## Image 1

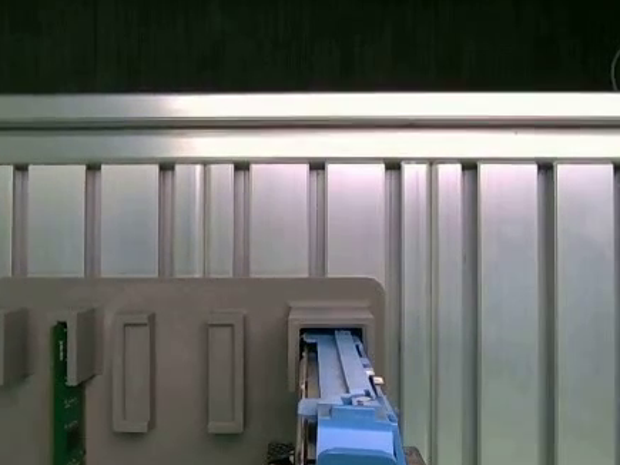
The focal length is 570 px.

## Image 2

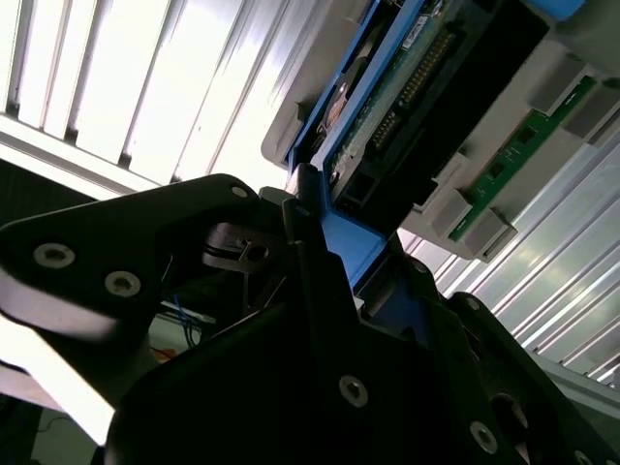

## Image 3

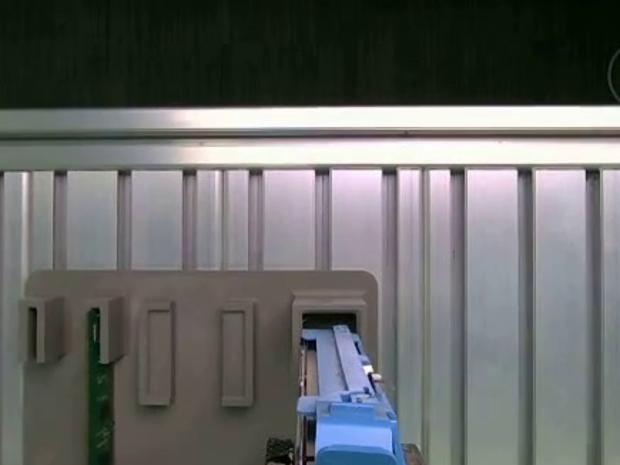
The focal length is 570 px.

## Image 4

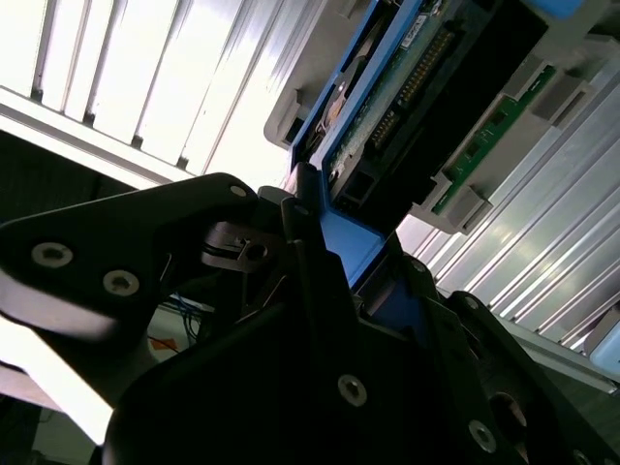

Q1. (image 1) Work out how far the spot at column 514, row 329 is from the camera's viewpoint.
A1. 29.5 cm.

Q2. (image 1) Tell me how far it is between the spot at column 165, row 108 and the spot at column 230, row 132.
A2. 3.6 cm.

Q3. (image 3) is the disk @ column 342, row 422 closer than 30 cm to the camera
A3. Yes.

